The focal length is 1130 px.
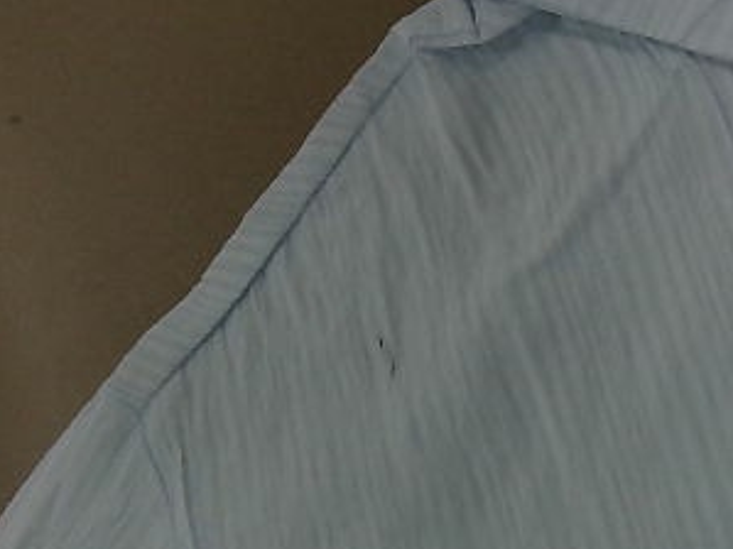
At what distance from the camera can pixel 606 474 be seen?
0.902 ft

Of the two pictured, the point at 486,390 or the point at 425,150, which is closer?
the point at 486,390

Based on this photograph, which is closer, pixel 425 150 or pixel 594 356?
pixel 594 356

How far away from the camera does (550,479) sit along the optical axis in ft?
0.924

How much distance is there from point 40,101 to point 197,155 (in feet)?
0.230

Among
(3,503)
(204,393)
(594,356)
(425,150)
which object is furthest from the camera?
(3,503)

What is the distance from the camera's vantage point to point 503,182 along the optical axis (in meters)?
0.306

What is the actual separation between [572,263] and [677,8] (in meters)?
0.070

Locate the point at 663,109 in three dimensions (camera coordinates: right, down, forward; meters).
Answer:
(0.076, -0.043, 0.287)

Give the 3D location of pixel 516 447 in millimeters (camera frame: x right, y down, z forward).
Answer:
(38, 45, 288)

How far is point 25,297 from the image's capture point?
1.262ft

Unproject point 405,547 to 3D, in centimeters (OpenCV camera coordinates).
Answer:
(1.0, 7.2, 29.7)

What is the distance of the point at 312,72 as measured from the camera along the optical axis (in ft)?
1.130

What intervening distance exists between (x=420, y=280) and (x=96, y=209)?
4.74 inches

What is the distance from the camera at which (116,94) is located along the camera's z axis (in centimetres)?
38.1

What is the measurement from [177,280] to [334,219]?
5.7 centimetres

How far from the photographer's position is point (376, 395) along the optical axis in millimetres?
312

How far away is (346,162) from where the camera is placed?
0.333 meters

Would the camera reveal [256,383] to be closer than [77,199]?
Yes

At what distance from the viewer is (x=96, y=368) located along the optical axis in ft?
1.196

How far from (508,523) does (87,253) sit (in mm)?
168

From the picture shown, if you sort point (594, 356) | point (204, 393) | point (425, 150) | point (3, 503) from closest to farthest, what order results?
point (594, 356) → point (425, 150) → point (204, 393) → point (3, 503)

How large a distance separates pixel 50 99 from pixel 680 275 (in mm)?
223
